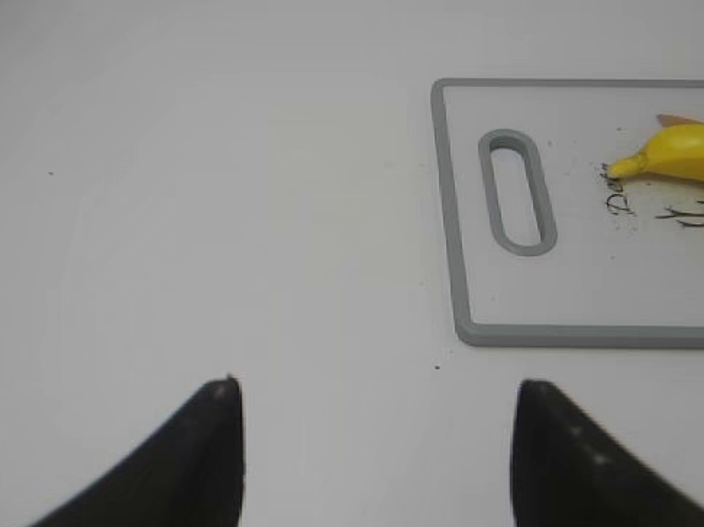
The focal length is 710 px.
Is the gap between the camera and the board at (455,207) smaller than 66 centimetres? Yes.
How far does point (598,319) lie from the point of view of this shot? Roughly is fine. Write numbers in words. Forty centimetres.
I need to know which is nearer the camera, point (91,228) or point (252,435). Point (252,435).
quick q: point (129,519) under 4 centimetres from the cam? No.
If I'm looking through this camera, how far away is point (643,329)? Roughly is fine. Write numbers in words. Thirty-nine centimetres.
